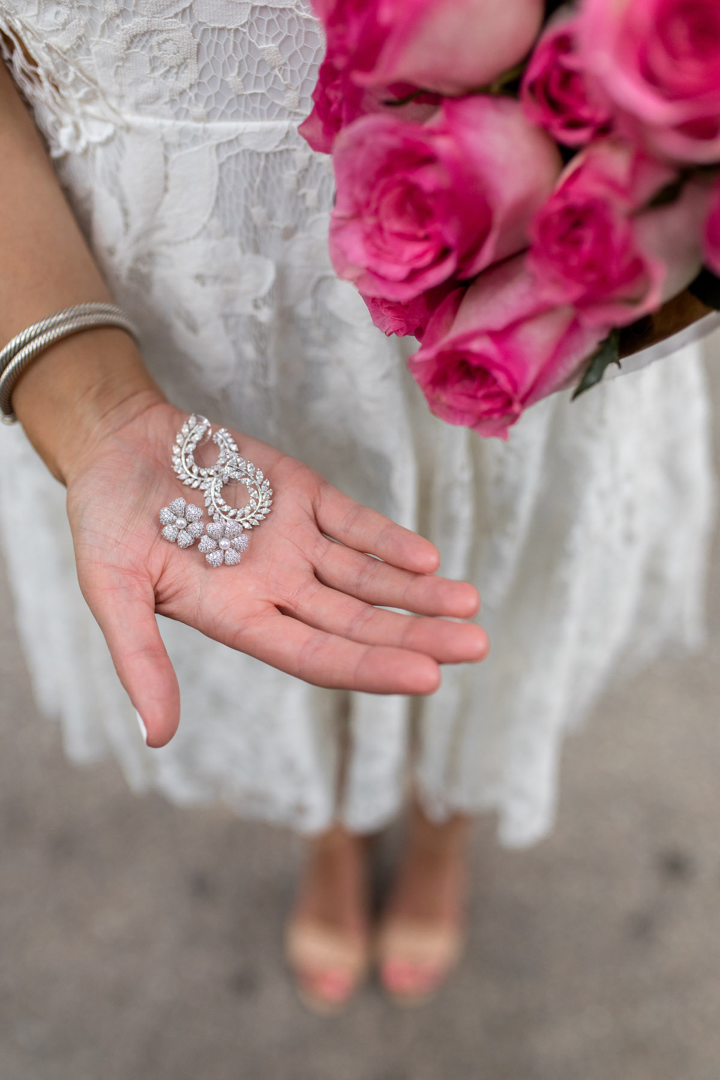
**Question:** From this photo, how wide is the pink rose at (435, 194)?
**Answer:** 8.0 cm

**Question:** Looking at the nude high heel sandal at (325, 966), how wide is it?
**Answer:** 7.5 cm

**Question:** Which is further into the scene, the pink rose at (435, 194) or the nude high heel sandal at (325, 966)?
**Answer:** the nude high heel sandal

